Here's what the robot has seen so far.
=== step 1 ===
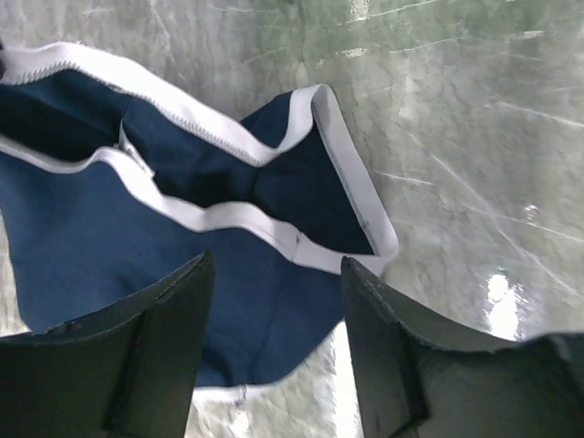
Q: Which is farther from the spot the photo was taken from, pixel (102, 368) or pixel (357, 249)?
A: pixel (357, 249)
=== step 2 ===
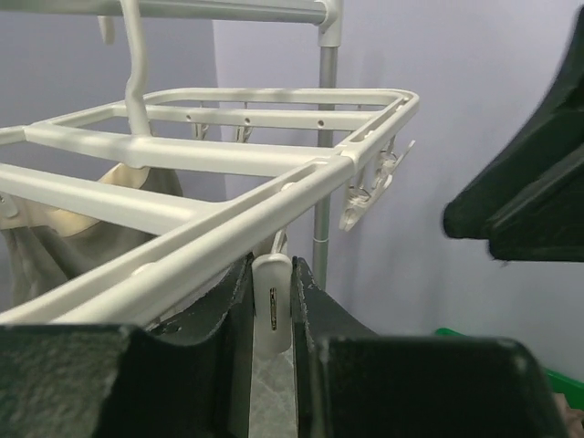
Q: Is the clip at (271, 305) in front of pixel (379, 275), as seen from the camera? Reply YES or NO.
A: YES
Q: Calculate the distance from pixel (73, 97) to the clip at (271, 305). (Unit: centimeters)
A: 48.1 cm
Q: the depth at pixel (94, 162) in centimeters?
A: 52.7 cm
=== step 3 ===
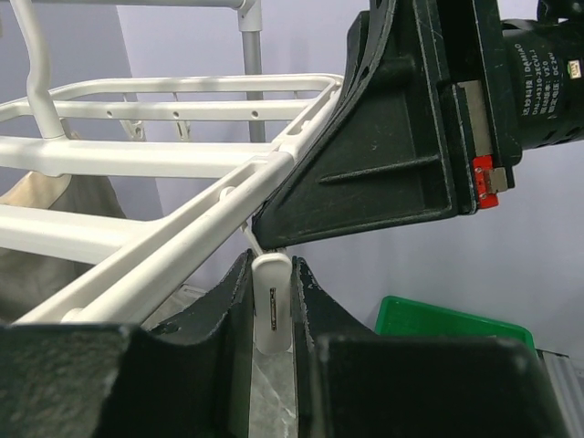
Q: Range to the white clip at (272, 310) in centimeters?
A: 12.9 cm
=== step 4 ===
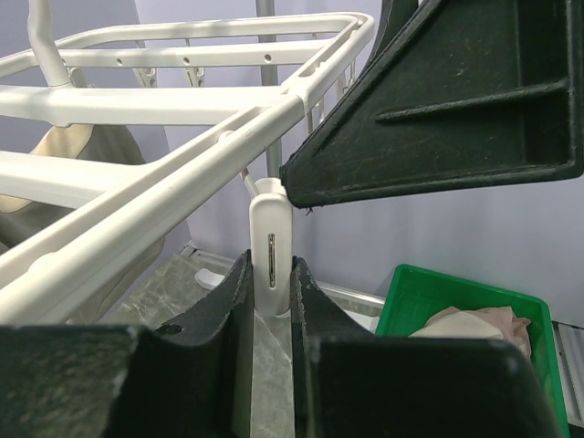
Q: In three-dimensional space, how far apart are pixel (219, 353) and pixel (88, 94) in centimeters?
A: 20.6 cm
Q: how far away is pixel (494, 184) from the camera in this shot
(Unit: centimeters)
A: 10.0 cm
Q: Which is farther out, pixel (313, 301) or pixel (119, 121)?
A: pixel (119, 121)
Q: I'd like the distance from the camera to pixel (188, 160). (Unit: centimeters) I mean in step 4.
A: 11.5 cm
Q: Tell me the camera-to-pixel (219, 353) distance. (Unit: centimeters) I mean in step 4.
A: 6.4 cm
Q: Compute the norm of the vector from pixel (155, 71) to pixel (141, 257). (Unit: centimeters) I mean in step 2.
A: 55.3 cm
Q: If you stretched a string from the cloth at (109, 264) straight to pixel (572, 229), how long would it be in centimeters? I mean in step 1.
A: 25.4 cm
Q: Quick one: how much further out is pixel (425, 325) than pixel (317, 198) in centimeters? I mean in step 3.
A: 51.3 cm
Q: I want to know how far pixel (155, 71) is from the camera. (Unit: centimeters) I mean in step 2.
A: 56.3 cm
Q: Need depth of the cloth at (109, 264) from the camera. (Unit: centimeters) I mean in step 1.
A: 22.2 cm
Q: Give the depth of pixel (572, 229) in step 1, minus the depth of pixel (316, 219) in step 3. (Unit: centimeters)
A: 2.8 cm
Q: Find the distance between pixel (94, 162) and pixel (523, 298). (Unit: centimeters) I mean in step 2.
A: 68.3 cm
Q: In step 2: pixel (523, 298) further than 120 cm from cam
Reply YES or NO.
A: NO
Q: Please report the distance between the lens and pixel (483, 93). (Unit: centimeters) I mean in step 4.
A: 10.0 cm
